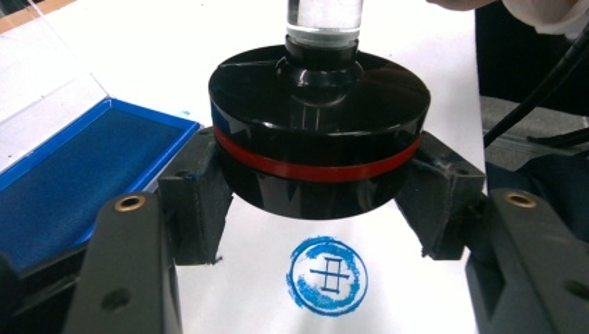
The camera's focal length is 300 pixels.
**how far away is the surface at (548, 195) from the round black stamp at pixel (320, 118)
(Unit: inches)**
approx. 12.9 inches

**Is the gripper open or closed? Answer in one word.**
Open

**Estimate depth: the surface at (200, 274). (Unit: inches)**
approx. 6.2 inches

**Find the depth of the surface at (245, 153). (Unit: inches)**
approx. 2.9 inches

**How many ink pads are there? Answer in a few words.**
One ink pad

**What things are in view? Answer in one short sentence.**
A round black stamp with a red band and clear handle, a blue ink pad, white paper with a blue stamped mark, part of a hand, and a black cable are in view.

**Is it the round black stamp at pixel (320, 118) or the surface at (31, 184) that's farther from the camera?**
the surface at (31, 184)

